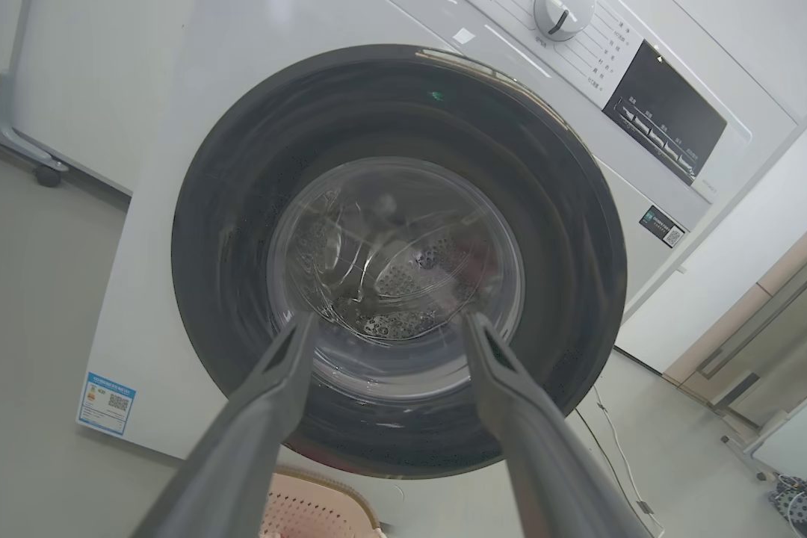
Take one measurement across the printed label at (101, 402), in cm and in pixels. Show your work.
Real size ~ 5.9 cm
Opposite edges: (83, 396), (129, 411)
Apparent size = sqrt((129 - 83)**2 + (411 - 396)**2) = 48 px
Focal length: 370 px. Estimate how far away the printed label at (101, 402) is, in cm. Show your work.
Distance from the camera = focal length * real size / apparent size = 370 * 5.9 / 48 = 45.5 cm
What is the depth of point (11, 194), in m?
0.779
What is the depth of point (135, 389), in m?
0.452
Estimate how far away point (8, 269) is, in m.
0.642
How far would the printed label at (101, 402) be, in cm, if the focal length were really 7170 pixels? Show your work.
Distance from the camera = focal length * real size / apparent size = 7170 * 5.9 / 48 = 881.3 cm
